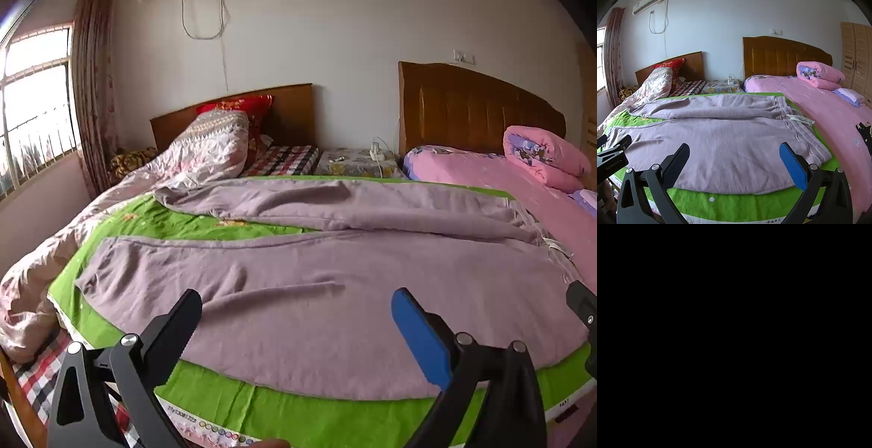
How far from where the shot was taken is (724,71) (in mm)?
1572

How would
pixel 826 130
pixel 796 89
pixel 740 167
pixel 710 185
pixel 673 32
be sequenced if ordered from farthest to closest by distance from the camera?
pixel 673 32 → pixel 796 89 → pixel 826 130 → pixel 740 167 → pixel 710 185

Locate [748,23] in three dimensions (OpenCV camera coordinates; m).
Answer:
(0.197, -1.289, 1.192)

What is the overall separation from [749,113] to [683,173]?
0.250 metres

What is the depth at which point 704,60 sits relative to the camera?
57.83 inches

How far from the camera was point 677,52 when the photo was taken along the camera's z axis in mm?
1366

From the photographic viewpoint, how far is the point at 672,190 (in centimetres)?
15.0

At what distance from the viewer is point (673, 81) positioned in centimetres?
122.8

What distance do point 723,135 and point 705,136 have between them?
5.1 cm

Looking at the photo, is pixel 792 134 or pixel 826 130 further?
pixel 826 130

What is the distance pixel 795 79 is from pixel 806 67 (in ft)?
0.769

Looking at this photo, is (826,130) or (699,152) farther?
(826,130)

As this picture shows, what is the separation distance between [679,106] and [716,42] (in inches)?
52.21

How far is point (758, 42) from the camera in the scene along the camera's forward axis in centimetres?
126.4

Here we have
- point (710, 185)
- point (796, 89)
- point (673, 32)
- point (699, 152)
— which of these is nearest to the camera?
point (710, 185)

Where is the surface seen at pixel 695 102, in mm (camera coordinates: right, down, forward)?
(-181, -45, 480)

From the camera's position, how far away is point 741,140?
0.262 metres

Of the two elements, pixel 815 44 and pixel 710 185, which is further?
pixel 815 44

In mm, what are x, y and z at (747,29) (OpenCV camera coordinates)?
(194, -1195, 1243)

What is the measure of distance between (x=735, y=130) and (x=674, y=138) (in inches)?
7.04

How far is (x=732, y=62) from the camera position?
4.948 feet

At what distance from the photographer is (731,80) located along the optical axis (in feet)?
4.699

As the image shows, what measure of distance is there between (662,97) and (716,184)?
44.86 inches
